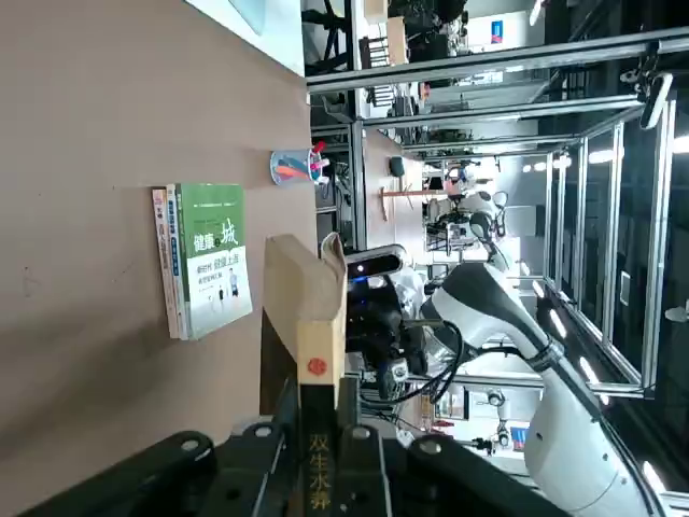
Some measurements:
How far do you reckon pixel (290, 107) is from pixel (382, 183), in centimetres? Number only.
121.6

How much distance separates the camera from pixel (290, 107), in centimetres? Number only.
109.0

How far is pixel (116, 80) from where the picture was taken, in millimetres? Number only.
549

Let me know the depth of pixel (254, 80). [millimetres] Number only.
907

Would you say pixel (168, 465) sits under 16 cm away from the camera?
Yes.

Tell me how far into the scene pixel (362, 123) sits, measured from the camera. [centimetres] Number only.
186.0

